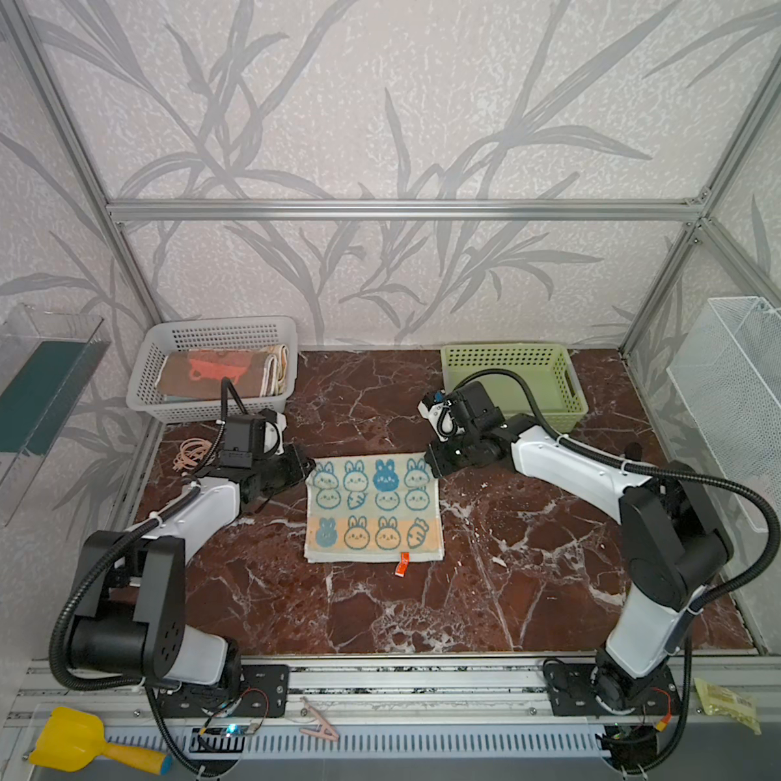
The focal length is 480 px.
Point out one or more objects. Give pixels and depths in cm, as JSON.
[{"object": "orange rabbit pattern towel", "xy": [276, 375], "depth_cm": 110.3}, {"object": "pink clothespin", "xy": [326, 731], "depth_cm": 71.5}, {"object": "yellow paper tag", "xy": [712, 699], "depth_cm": 74.1}, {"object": "yellow plastic scoop", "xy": [72, 738], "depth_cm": 71.9}]
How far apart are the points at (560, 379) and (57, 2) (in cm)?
115.4
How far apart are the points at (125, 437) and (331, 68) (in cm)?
86.4
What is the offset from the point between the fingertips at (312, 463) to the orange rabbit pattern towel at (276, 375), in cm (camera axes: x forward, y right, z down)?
17.3, -10.7, -17.7
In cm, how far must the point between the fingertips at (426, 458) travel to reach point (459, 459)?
13.2
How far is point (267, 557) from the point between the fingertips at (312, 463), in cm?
19.3
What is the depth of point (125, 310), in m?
1.092
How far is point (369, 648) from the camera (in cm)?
80.1
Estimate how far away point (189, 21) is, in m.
0.749
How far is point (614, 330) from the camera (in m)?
1.259
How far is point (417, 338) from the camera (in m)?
1.281
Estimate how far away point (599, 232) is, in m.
1.044
